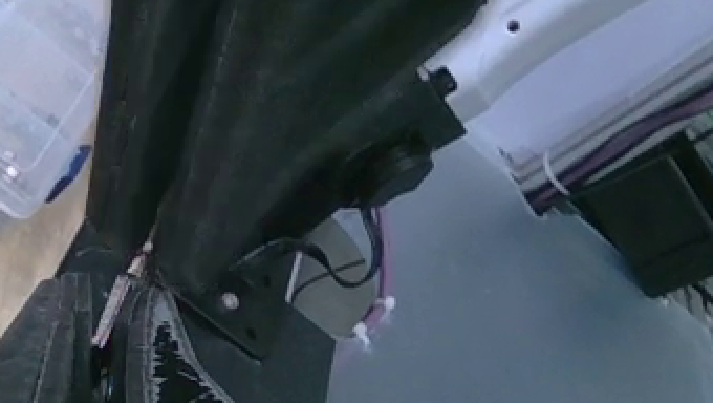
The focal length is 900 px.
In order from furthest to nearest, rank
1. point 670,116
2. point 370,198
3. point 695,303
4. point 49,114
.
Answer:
point 695,303
point 670,116
point 370,198
point 49,114

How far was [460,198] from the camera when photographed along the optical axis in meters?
0.742

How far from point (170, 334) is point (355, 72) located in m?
0.067

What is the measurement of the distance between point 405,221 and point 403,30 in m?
0.498

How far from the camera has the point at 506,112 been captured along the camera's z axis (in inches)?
32.62

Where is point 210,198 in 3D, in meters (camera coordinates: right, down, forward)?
(-0.023, 0.000, 0.142)

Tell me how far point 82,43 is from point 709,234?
1.950ft

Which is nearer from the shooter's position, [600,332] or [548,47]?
[548,47]

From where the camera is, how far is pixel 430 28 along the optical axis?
16.9cm

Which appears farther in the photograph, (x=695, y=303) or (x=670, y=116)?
(x=695, y=303)

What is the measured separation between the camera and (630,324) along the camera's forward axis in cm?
84.2

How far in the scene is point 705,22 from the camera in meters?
0.766

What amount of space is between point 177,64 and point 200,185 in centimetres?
1.9

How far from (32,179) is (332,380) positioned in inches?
8.48

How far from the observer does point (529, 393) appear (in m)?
0.663

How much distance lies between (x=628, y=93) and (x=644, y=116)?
1.26 inches

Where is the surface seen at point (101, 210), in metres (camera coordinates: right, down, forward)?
(-0.042, 0.002, 0.144)

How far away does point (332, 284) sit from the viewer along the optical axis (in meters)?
0.544

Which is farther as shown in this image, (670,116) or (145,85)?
(670,116)

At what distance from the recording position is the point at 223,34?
133mm

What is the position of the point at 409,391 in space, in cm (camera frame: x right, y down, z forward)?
(2.9, 11.3, 56.2)

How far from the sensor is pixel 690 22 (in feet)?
2.519

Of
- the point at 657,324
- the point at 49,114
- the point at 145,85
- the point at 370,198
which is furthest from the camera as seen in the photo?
the point at 657,324
